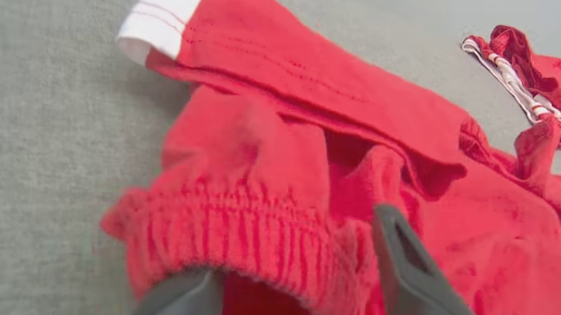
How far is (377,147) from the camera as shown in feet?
0.560

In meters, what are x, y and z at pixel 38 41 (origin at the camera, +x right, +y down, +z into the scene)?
(-0.101, -0.048, 0.188)

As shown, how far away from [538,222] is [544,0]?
82.3 cm

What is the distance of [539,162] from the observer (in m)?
0.273

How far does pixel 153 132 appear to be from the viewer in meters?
0.183

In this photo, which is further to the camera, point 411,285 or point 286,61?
point 286,61

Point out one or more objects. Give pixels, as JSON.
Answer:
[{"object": "gathered waistband", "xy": [247, 234]}]

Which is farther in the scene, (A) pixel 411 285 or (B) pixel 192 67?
(B) pixel 192 67

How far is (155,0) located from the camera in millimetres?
179

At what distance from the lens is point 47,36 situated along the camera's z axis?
19.2 centimetres

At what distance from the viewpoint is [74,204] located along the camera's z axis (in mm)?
150

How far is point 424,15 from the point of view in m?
0.821

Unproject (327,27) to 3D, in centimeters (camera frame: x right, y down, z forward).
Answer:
(3.7, -9.9, 33.0)

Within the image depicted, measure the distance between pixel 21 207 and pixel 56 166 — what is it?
0.064ft

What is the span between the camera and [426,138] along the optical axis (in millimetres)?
191

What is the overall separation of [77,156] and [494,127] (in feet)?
1.062

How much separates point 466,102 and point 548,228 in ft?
0.486

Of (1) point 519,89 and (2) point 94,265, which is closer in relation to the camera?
(2) point 94,265
